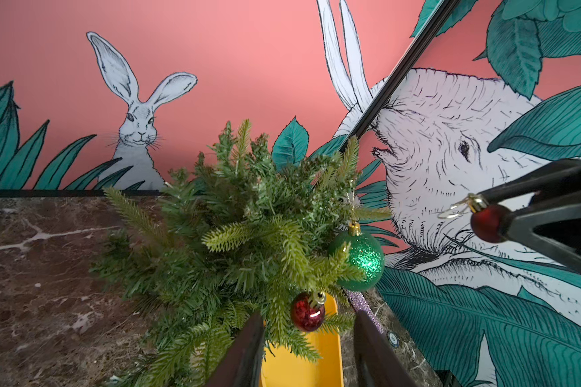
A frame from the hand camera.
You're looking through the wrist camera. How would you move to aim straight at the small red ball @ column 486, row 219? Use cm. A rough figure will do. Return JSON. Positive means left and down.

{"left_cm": -13, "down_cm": 0}

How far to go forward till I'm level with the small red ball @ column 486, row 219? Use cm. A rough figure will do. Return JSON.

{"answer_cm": 7}

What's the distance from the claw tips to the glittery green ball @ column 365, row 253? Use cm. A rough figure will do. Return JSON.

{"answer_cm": 13}

